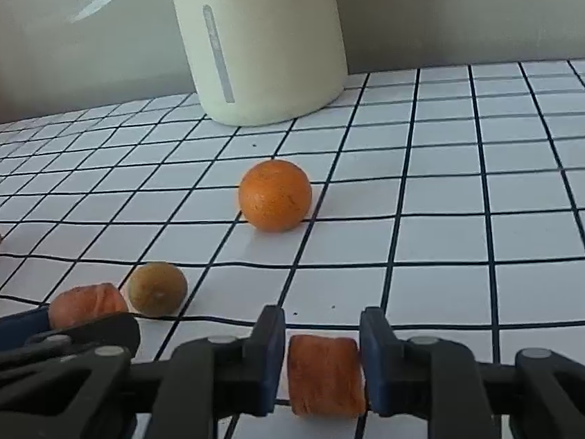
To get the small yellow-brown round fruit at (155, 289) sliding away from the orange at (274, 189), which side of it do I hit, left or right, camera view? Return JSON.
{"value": "right"}
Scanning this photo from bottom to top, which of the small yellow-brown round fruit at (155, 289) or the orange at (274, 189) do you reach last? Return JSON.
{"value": "the orange"}
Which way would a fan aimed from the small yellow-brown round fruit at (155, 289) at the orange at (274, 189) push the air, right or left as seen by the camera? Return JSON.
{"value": "right"}
